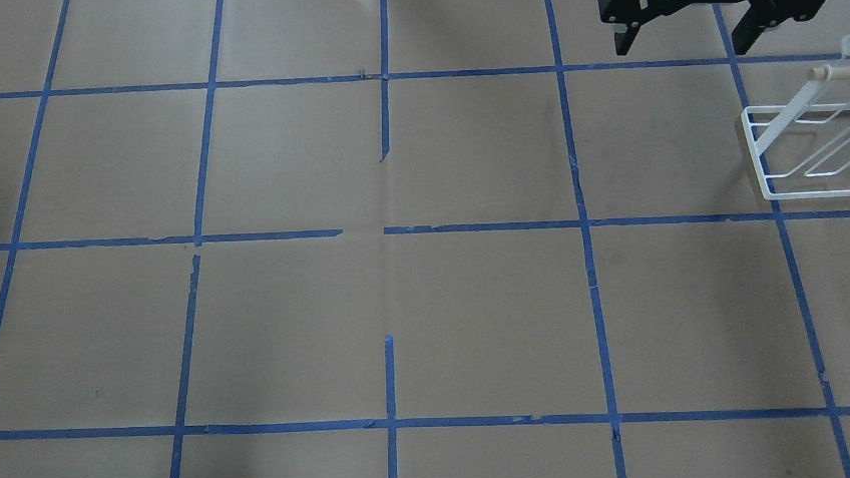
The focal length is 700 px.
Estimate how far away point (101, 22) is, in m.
1.051
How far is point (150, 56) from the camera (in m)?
1.027
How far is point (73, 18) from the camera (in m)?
1.059
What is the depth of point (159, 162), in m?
0.946
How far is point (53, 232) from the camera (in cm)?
90.7
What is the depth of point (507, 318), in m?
0.829
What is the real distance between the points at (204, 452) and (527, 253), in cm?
44.6
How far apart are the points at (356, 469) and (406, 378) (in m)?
0.115
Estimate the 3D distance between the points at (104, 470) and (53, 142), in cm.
45.5
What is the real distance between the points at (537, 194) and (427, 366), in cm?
26.7
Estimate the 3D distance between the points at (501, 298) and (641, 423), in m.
0.205
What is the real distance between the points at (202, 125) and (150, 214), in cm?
14.7
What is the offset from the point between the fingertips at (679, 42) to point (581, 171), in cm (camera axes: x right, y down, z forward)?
2.7, 6.8, 34.8
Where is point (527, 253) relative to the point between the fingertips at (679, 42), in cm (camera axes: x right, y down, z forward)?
-5.1, 17.2, 30.8
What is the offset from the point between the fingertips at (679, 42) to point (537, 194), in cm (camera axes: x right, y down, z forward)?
-3.1, 9.8, 34.2
